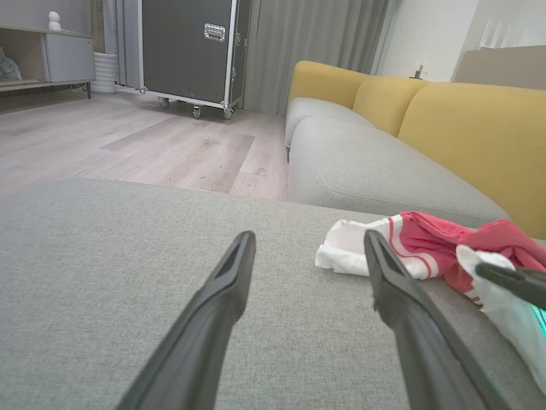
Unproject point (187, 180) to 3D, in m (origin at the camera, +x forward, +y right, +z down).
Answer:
(1.356, -0.392, -0.114)

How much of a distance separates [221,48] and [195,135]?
80.2 cm

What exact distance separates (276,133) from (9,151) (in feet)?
5.841

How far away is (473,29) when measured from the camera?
4.889ft

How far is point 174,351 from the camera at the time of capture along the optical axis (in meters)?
0.063

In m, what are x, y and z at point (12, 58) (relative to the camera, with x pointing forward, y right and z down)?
(2.029, -1.763, -0.991)

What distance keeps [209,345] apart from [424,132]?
58.12 inches

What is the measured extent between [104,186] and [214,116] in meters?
2.519

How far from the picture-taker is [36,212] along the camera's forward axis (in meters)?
0.322

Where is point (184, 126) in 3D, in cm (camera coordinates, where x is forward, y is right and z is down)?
(225.4, -67.3, -60.5)

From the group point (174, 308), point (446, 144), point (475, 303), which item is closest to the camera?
point (174, 308)

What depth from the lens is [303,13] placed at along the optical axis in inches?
123.34

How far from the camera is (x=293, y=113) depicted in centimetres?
199.3

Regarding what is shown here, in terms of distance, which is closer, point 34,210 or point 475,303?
point 475,303

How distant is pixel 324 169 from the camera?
2.385ft

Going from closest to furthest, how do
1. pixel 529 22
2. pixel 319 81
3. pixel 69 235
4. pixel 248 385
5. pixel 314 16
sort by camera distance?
1. pixel 248 385
2. pixel 69 235
3. pixel 529 22
4. pixel 319 81
5. pixel 314 16

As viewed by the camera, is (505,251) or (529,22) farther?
(529,22)

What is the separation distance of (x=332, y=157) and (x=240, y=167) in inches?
35.21

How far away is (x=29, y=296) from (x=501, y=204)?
1.008 meters

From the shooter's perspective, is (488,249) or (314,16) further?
(314,16)

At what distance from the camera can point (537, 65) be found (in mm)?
1029

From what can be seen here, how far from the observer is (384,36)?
301.0cm

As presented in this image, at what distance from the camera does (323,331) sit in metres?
0.203
